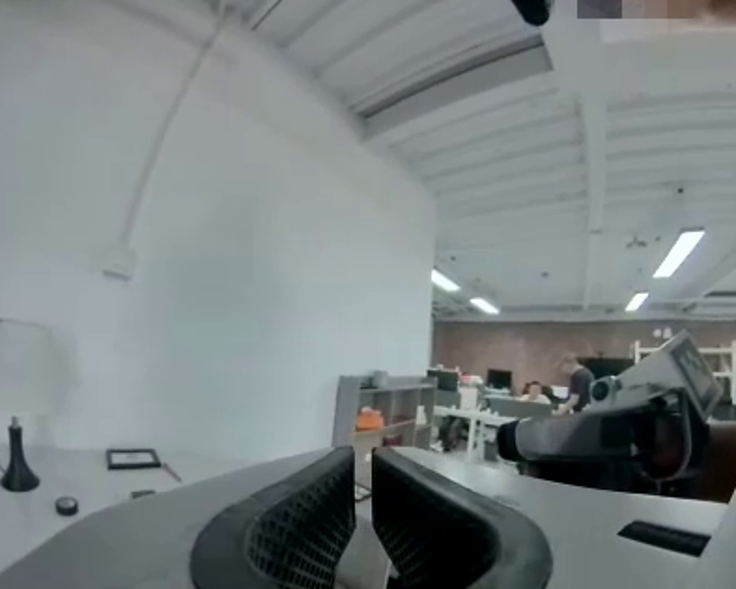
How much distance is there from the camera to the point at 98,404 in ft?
1.840

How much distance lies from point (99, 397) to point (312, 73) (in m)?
1.730

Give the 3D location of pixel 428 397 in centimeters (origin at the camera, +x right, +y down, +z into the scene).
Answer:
(38.5, 64.1, 168.1)

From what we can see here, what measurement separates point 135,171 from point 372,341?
1.249 metres

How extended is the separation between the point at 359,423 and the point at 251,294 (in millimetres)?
745

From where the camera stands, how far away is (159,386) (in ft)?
2.310

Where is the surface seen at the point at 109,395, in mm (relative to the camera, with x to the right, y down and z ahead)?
(-730, 275, 590)

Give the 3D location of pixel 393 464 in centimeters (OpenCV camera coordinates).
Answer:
(0.9, 6.1, 9.1)

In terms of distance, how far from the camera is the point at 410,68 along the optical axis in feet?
4.255

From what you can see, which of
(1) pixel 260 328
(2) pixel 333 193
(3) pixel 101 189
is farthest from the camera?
(2) pixel 333 193

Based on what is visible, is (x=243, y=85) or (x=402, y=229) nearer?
(x=243, y=85)

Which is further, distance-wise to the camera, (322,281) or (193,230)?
(322,281)

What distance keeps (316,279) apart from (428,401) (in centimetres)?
105.7

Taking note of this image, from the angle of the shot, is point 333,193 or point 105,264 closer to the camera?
point 105,264

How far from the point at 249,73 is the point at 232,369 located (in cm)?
125.0

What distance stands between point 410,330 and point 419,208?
893 millimetres

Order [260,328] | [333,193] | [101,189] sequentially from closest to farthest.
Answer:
[101,189] → [260,328] → [333,193]

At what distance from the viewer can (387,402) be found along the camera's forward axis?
140.0 cm

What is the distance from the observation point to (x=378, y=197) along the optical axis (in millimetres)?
1636

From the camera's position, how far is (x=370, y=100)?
1502mm

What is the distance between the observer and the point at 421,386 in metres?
1.608

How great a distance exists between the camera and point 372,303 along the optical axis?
1.491 metres

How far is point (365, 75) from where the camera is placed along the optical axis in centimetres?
135.1
